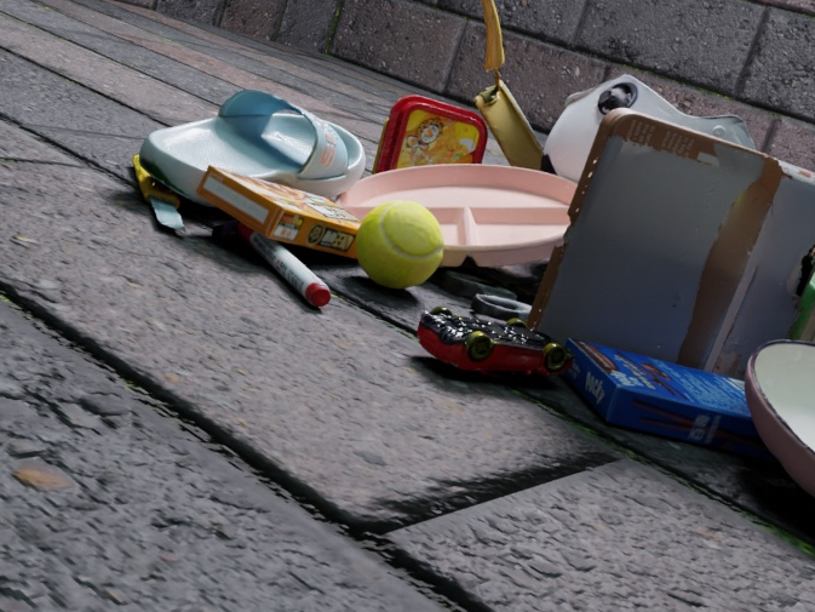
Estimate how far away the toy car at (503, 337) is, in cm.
68.4
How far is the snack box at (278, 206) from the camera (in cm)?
83.0
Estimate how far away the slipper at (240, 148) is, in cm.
91.9
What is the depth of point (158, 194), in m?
0.856
